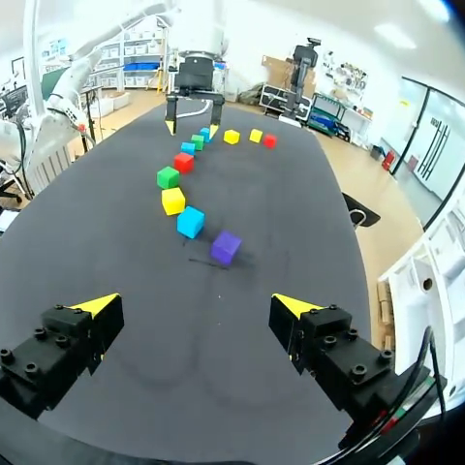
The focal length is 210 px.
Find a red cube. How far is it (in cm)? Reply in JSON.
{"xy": [183, 160], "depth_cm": 40.2}
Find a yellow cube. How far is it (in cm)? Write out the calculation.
Pixel: (172, 199)
Edge pixels: (171, 189), (175, 213)
Apparent size = sqrt((175 - 171)^2 + (213 - 189)^2) = 24 px
Real size ≈ 3.9 cm
Distance = focal length * real size / apparent size = 210 * 3.9 / 24 = 34.1 cm
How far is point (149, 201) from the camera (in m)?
0.353
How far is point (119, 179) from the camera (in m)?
0.390
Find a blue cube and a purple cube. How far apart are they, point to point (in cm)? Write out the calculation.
Blue cube: pixel (190, 223), depth ≈ 29.4 cm
Purple cube: pixel (227, 244), depth ≈ 27.0 cm
Gap across the image ≈ 5.8 cm
Depth gap = 29.4 - 27.0 = 2.4 cm
Distance = sqrt(gap across the image^2 + depth gap^2) = sqrt(5.8^2 + 2.4^2) = 6.3 cm
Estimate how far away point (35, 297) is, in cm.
20.5
